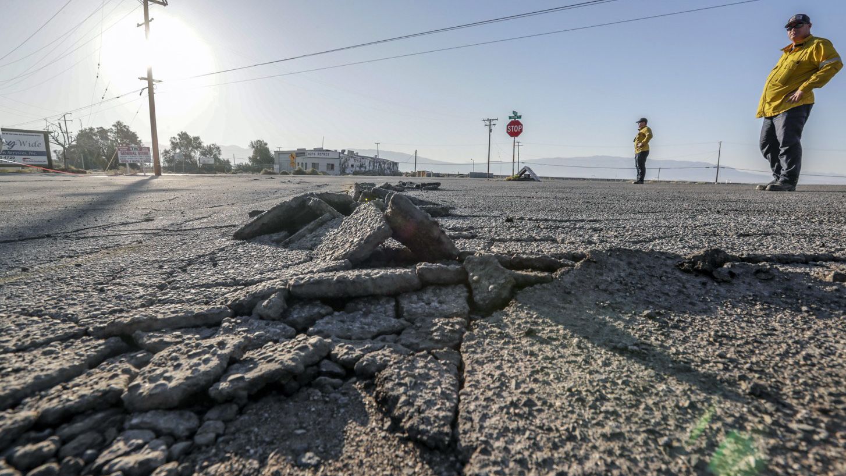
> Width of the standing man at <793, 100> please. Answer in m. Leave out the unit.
0.57
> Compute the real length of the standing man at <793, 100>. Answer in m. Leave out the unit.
1.93
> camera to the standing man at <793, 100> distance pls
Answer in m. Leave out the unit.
4.85
